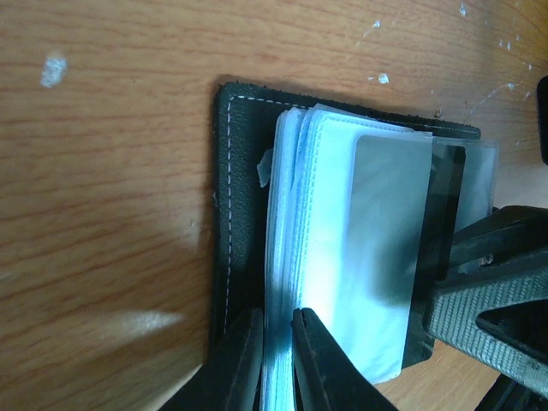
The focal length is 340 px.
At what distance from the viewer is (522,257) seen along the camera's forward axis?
0.355 feet

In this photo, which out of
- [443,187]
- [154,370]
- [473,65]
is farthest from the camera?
[473,65]

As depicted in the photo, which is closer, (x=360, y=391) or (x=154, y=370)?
(x=360, y=391)

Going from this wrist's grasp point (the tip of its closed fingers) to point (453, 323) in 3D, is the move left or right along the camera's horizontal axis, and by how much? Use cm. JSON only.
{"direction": "right", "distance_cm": 5.6}

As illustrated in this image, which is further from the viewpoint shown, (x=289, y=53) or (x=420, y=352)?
(x=420, y=352)

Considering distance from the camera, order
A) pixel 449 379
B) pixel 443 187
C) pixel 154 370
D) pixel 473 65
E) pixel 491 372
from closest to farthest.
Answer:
pixel 154 370, pixel 443 187, pixel 473 65, pixel 449 379, pixel 491 372

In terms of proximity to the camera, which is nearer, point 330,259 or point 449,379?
point 330,259

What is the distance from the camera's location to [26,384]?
0.216 feet

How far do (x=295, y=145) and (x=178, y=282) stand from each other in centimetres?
4.5

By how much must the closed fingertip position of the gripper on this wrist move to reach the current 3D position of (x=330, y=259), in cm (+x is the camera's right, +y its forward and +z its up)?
(1.6, 0.3, 1.9)

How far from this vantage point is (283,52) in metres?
0.092

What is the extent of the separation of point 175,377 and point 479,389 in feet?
0.964

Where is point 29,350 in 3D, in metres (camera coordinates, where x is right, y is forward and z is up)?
(-0.047, 0.065, -0.028)

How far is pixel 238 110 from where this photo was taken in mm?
82

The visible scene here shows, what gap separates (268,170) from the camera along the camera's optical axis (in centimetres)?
9.0

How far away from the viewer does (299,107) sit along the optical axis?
0.310ft

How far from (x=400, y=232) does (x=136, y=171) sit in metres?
0.089

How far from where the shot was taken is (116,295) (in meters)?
0.074

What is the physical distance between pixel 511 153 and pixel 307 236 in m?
0.210

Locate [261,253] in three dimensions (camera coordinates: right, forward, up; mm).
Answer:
(-3, 93, -13)

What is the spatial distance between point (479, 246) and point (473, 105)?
0.082 m

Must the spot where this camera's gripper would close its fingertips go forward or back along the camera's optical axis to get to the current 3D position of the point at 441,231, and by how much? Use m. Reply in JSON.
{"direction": "forward", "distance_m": 0.036}

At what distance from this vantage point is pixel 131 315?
77 mm

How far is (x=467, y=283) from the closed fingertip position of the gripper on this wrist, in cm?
6.1

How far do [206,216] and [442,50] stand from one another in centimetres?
13.0

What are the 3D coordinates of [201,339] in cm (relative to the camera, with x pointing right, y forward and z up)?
(-1.9, 9.1, -3.6)

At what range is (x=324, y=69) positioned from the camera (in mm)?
102
